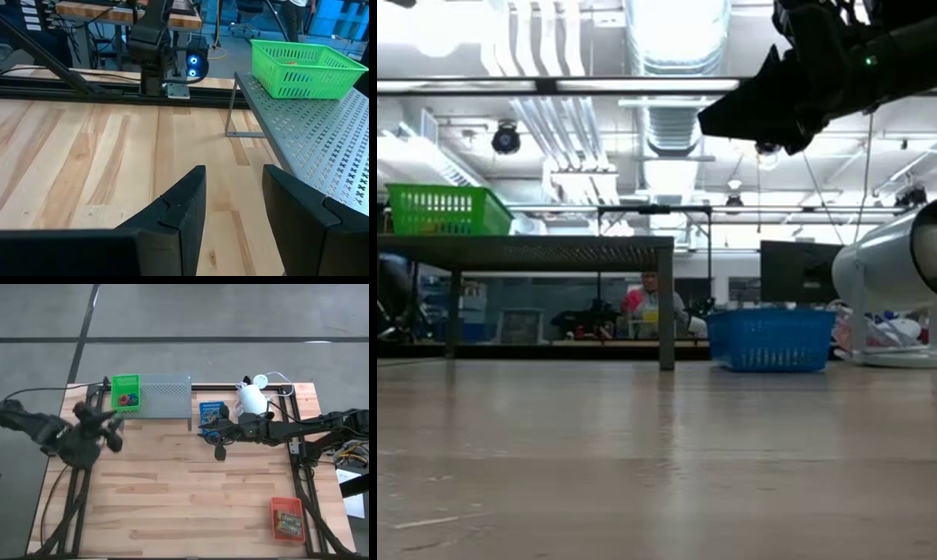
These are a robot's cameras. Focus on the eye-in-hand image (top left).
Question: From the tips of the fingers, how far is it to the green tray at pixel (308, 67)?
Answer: I estimate 0.284 metres.

